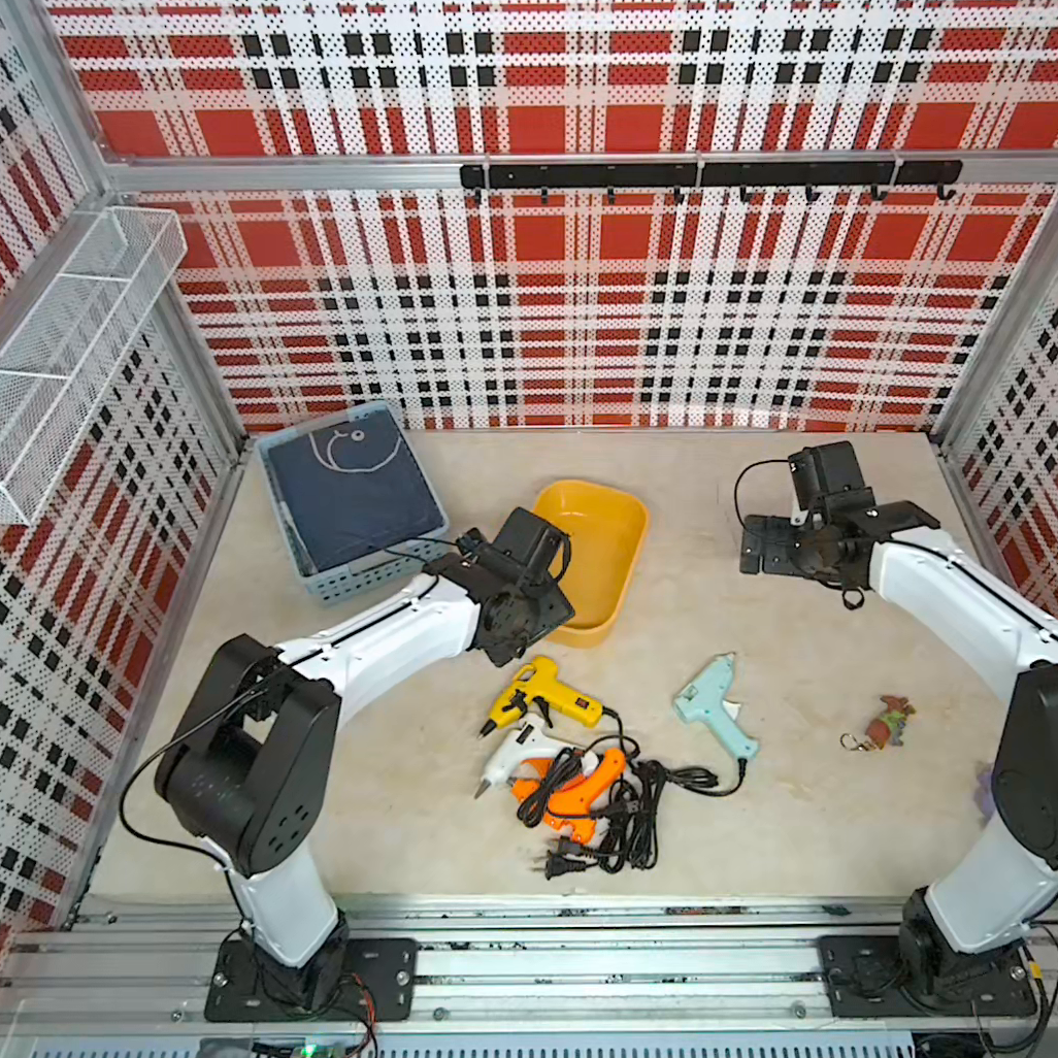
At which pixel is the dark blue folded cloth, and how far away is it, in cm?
(349, 490), 108.2 cm
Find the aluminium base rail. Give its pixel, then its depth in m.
(510, 996), 0.742 m
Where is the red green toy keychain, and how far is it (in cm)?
(887, 729), 90.4 cm
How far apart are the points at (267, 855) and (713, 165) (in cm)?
85.1
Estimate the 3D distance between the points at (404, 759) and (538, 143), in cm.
75.5
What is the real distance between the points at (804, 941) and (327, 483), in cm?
82.5
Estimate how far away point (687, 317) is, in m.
1.12
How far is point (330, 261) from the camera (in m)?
1.03
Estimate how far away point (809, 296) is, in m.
1.09
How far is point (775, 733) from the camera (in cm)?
91.7
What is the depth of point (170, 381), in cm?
110.7
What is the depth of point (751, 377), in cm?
122.1
